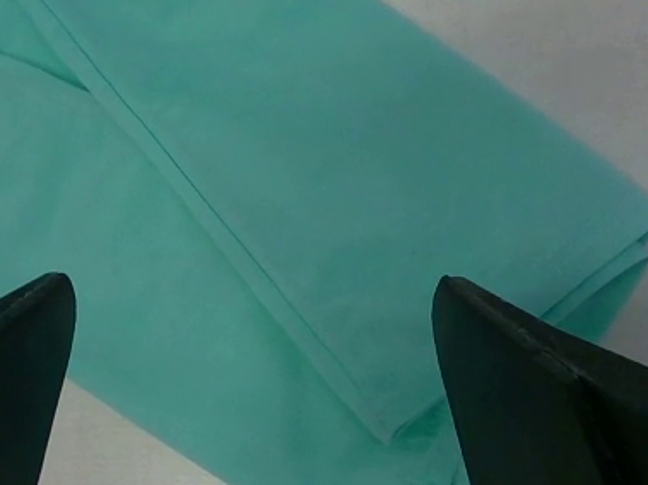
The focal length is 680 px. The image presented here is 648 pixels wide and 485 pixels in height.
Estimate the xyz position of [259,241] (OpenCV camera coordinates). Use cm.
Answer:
(-2.8, -0.1, 28.3)

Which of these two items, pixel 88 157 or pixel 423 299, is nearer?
pixel 423 299

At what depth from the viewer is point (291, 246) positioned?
11.03 inches

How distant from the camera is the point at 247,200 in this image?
0.284 metres

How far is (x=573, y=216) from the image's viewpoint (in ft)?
0.859

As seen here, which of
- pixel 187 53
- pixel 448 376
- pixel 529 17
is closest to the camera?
pixel 448 376

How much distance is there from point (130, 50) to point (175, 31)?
2.3 centimetres

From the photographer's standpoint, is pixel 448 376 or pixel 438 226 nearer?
pixel 448 376

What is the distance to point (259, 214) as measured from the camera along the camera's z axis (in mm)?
283

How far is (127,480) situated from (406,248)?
155mm

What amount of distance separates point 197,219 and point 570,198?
0.489 feet

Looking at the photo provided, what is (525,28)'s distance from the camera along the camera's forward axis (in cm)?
26.7

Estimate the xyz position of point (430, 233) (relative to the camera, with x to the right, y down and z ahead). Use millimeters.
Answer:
(41, -4, 271)

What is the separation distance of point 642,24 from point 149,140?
8.00 inches

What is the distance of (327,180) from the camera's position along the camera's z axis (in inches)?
10.96

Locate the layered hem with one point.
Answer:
[243,262]

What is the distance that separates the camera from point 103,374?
11.53 inches

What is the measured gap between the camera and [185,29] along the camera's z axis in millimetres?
292
